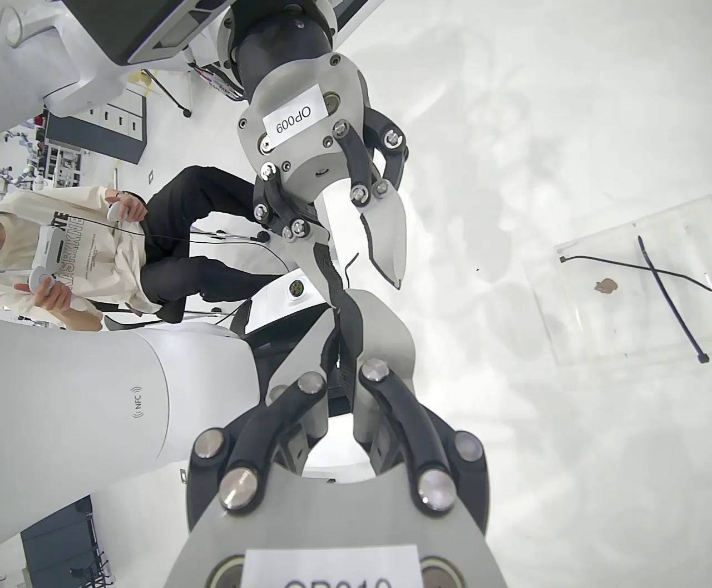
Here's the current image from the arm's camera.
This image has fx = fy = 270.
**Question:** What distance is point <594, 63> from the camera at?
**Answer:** Somewhere near 7.5 in.

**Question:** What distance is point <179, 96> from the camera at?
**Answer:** Somewhere near 85.2 in.

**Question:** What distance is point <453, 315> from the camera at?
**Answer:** Somewhere near 10.7 in.

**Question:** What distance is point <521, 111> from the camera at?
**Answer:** Somewhere near 8.9 in.

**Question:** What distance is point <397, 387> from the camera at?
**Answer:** Somewhere near 3.0 in.

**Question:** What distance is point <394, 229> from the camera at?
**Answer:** Somewhere near 5.6 in.

